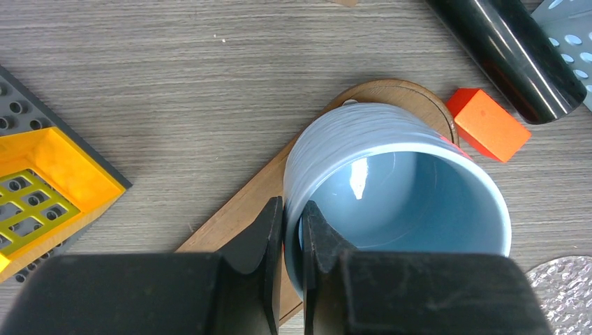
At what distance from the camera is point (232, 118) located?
0.22 meters

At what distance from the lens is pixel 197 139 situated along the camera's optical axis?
0.22m

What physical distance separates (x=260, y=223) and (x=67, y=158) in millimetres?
182

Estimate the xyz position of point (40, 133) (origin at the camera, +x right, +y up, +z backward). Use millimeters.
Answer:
(-170, 23, -199)

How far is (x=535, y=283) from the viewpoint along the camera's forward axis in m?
0.26

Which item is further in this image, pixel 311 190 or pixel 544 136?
pixel 544 136

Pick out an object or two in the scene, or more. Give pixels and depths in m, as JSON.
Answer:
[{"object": "yellow-and-grey brick plate", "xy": [42, 188], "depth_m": 0.208}, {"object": "orange block", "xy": [487, 124], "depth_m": 0.196}, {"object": "light blue mug", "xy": [391, 188], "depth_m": 0.189}]

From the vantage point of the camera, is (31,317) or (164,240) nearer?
(31,317)

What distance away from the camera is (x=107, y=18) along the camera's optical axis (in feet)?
0.65

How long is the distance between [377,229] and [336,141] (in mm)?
84

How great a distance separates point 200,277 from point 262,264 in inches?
1.51

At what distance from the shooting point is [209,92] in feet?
0.70

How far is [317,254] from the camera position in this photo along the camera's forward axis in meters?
0.08

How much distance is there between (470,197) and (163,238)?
0.22m

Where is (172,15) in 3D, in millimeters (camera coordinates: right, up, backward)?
(-83, 102, -199)

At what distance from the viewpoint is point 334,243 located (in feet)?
0.29

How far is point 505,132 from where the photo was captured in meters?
0.20
